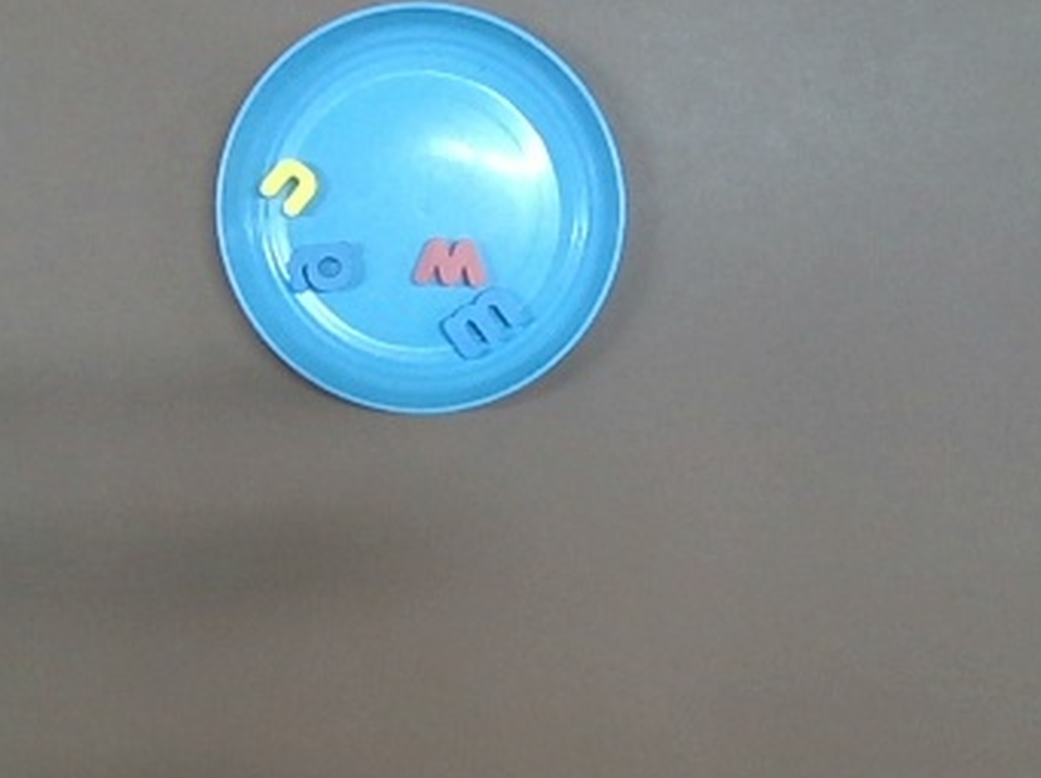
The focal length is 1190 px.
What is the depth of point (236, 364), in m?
0.610
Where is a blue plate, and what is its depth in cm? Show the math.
Position in the image: (422, 172)
Endpoints: (421, 4), (421, 413)
Apparent size = 413 − 4 = 409 px
Physical size ≈ 19.8 cm
Distance from the camera = focal length × physical size / apparent size = 1190 × 19.8 / 409 = 57.6 cm
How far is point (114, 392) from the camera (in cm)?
61.3
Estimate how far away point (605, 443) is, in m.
0.612
